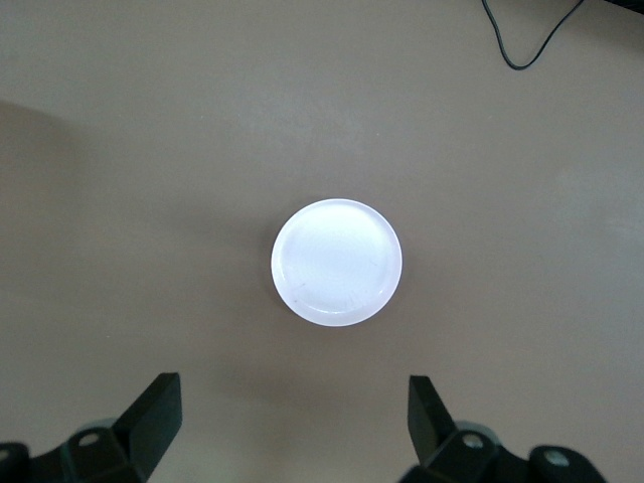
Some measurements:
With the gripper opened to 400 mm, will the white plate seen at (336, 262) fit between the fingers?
yes

